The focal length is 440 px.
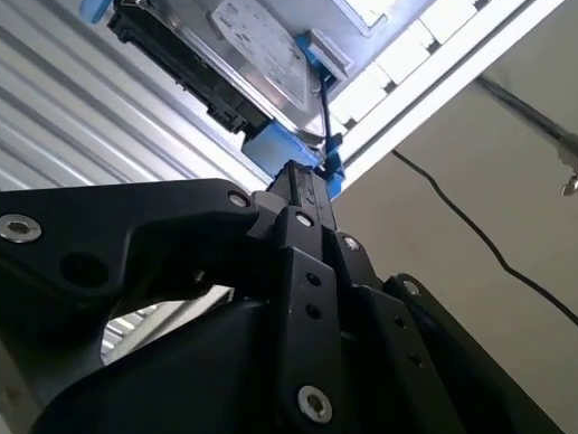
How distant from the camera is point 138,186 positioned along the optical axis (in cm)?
9.3

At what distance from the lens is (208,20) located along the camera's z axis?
182 millimetres

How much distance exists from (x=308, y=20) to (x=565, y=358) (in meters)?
1.921

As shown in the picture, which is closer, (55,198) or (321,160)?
(55,198)

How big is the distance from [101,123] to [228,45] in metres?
0.196

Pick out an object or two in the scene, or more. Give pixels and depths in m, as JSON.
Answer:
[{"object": "disk", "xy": [243, 39], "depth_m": 0.199}]

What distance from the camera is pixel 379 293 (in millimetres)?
97

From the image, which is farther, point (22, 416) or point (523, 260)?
point (523, 260)

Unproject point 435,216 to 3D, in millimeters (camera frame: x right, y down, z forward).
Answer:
(455, -2, 1365)

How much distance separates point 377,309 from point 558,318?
1.827 m

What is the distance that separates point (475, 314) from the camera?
160.5cm

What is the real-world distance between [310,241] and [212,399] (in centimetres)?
5.2

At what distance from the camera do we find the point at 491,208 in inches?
53.07

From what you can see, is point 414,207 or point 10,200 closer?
point 10,200

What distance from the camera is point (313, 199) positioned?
5.40 inches

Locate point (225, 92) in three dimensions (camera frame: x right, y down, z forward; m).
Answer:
(-0.024, -0.048, 0.168)

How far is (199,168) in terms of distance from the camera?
1.174 feet

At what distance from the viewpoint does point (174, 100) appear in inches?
12.80
